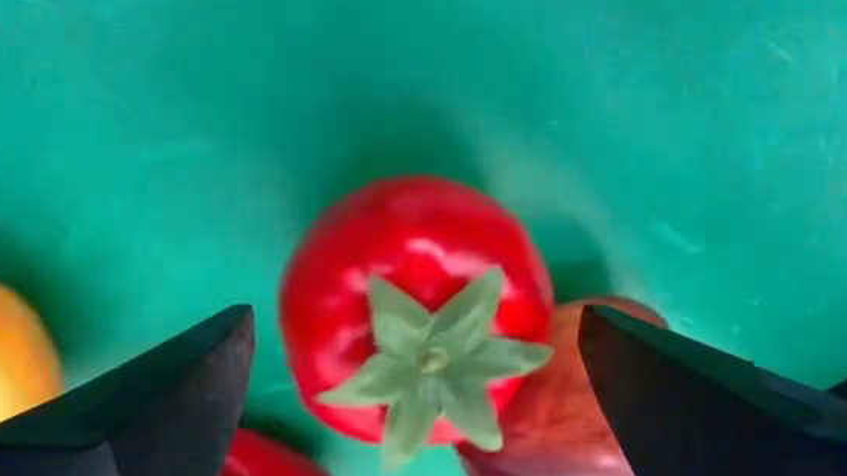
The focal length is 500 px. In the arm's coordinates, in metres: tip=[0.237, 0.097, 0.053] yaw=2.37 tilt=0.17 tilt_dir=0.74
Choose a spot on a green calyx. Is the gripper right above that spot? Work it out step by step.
Green calyx: pixel (431, 358)
Going straight down, the gripper lands at: (427, 296)
Gap right in the image ≈ 0.001 m
Gap up in the image ≈ -0.014 m
Image right, in the arm's axes = (cos(yaw), sin(yaw)) = (cos(2.37), sin(2.37)) = (-0.717, 0.697)
Image up, in the arm's axes = (-sin(yaw), cos(yaw)) = (-0.697, -0.717)
Move = gap right × image right + gap up × image up = 0.001 × (-0.717, 0.697) + (-0.014) × (-0.697, -0.717) = (0.009, 0.011) m
Target = tip + move = (0.237, 0.097) + (0.009, 0.011) = (0.246, 0.108) m
Distance to move = √(0.009² + 0.011²) = 0.014 m
Lined up (within 0.02 m)? 0.014 < 0.02, so yes
